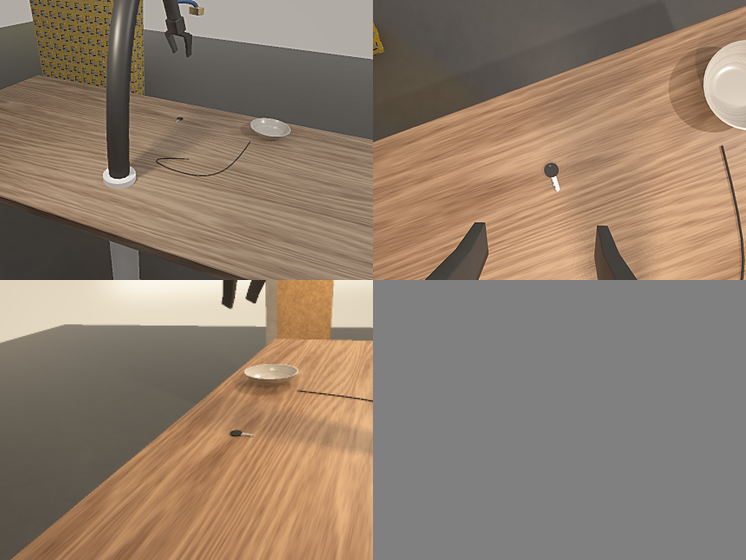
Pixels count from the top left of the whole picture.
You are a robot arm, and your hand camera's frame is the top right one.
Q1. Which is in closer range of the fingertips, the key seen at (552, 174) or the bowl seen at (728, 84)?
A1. the key

